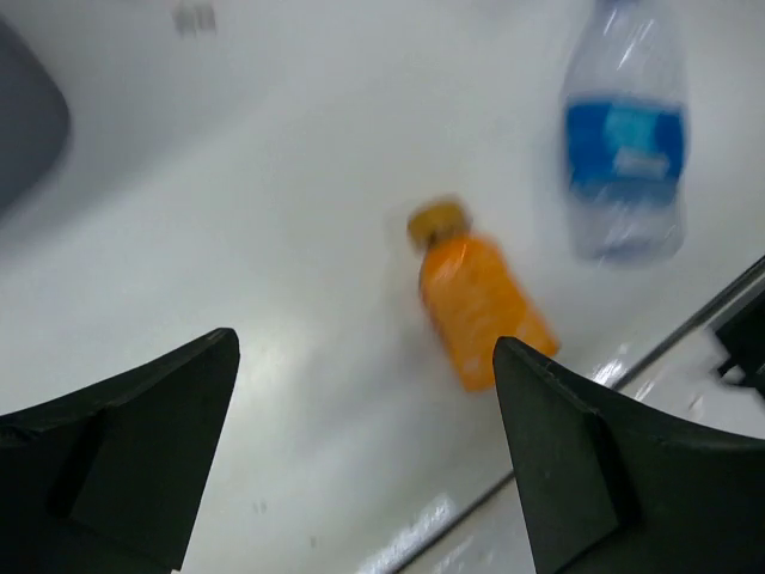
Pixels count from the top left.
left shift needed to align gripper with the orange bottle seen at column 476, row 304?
No.

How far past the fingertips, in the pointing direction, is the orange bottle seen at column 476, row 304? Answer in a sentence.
Only counting the approach direction, the orange bottle seen at column 476, row 304 is forward of the fingertip plane by 80 mm.

